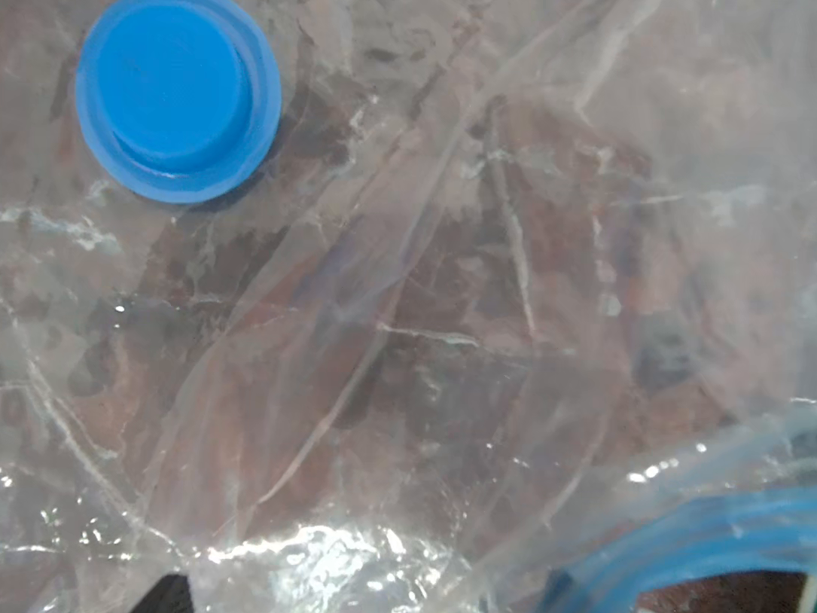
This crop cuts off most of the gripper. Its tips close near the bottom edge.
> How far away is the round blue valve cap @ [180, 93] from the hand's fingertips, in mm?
113mm
